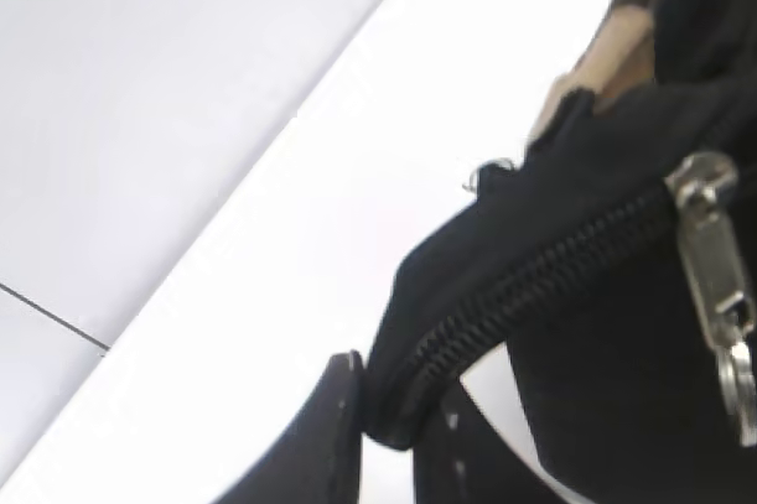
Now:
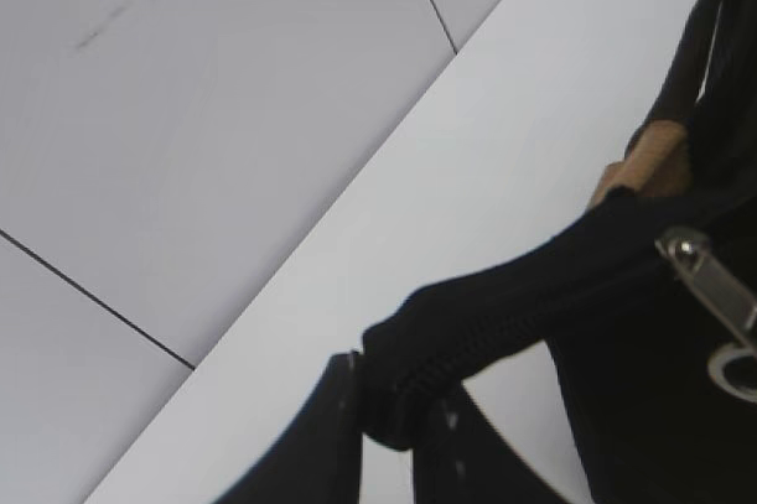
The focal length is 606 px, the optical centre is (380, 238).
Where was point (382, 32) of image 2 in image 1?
out of view
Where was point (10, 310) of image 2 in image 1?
out of view
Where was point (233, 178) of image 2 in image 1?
out of view
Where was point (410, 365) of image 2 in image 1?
moved
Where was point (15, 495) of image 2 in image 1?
out of view
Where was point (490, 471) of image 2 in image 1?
on the gripper
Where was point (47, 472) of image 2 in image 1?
out of view
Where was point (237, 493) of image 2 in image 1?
on the gripper
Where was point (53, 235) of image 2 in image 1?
out of view
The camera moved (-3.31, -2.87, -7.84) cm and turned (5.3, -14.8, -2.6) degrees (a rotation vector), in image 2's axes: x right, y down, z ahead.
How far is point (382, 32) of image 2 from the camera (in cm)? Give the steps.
Match in image 1: out of view, so can't triangulate
Estimated depth ≈ 52.7 cm
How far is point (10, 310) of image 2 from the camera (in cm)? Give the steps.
Match in image 1: out of view, so can't triangulate
Estimated depth ≈ 37.5 cm
